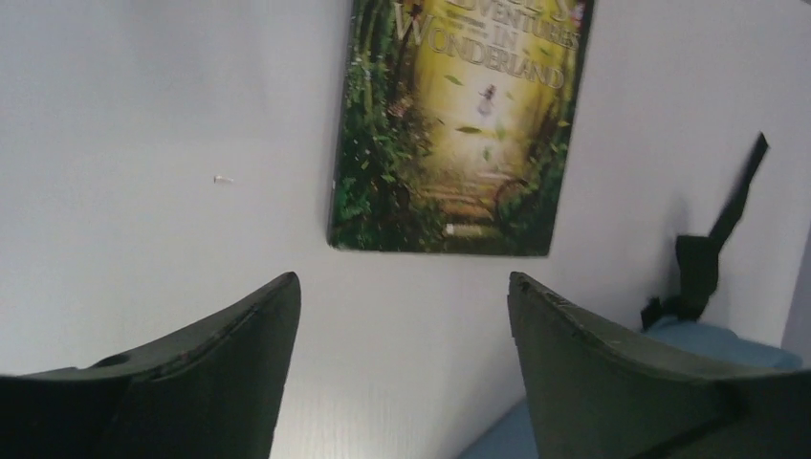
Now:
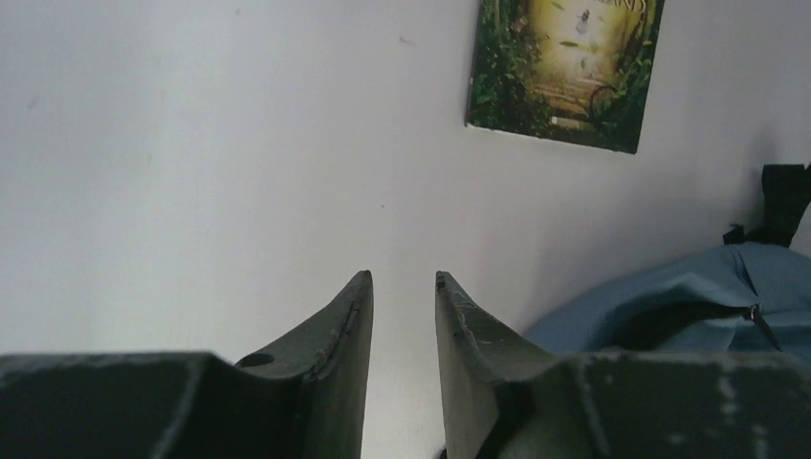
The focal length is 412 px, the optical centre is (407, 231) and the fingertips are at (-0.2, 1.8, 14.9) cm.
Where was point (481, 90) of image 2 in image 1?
[348, 201]
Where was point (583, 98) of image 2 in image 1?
[487, 198]
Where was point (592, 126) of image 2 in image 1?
[498, 231]
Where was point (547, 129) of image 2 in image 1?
[440, 242]
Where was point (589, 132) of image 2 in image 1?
[495, 239]
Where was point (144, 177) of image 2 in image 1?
out of view
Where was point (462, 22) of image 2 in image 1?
[320, 107]
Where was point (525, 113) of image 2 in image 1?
[410, 224]
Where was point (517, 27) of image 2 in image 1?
[398, 110]
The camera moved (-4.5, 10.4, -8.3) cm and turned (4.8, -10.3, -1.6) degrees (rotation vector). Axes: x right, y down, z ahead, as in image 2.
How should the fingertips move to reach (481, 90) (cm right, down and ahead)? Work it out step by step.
Same point in image 1: (348, 201)
Lens distortion: small
With the camera's turn undone = (348, 201) rotated by (-4.8, 10.3, 1.6) degrees = (423, 235)
Shift in y = 235 - 90 = 145 px
Pixels from centre = 235 - 231 = 4 px
Depth = (focal length × move down - pixels from centre × move ahead) / shift = (412 × 10.4 - 4 × (-8.3)) / 145 = (4284.8 - (-33.2)) / 145 = 4318 / 145 = 29.8 cm
Right of the camera = (x - centre x) × depth / focal length = (481 - 407) × 29.8 / 412 = 5.4 cm
Down from the camera = (y - centre y) × depth / focal length = (90 - 231) × 29.8 / 412 = -10.2 cm
From the fingertips = (right, down, depth) - fingertips = (5.4, -10.2, 29.8) - (-0.2, 1.8, 14.9) = (5.6, -12.0, 14.9) cm
Would closing now pinch that exact spot? no
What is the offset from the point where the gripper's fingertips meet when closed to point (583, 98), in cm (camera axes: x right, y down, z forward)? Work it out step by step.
Same point in image 1: (487, 198)
Lens distortion: small
With the camera's turn undone = (487, 198) rotated by (-4.8, 10.3, 1.6) degrees = (568, 235)
Shift in y = 235 - 98 = 137 px
Pixels from centre = 235 - 231 = 4 px
Depth = (focal length × move down - pixels from centre × move ahead) / shift = (412 × 10.4 - 4 × (-8.3)) / 137 = (4284.8 - (-33.2)) / 137 = 4318 / 137 = 31.5 cm
Right of the camera = (x - centre x) × depth / focal length = (583 - 407) × 31.5 / 412 = 13.5 cm
Down from the camera = (y - centre y) × depth / focal length = (98 - 231) × 31.5 / 412 = -10.2 cm
From the fingertips = (right, down, depth) - fingertips = (13.5, -10.2, 31.5) - (-0.2, 1.8, 14.9) = (13.7, -12.0, 16.6) cm
Would closing now pinch that exact spot? no
